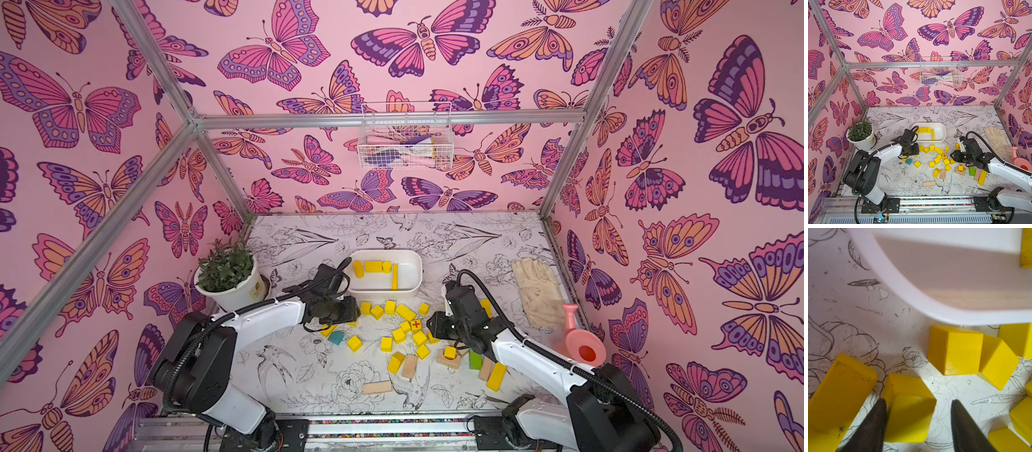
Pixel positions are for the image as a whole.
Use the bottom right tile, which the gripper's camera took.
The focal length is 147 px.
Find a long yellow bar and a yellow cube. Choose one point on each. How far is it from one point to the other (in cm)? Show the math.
Long yellow bar: pixel (830, 407), depth ≈ 9.2 cm
Yellow cube: pixel (909, 420), depth ≈ 9.2 cm
Difference across the image ≈ 5.0 cm
Depth difference = 9.2 - 9.2 = 0.0 cm
Distance = √(difference across the image² + depth difference²) = √(5.0² + 0.0²) = 5.0 cm
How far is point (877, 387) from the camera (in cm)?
11.6
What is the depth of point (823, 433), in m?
0.092
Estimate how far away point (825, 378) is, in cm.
9.1
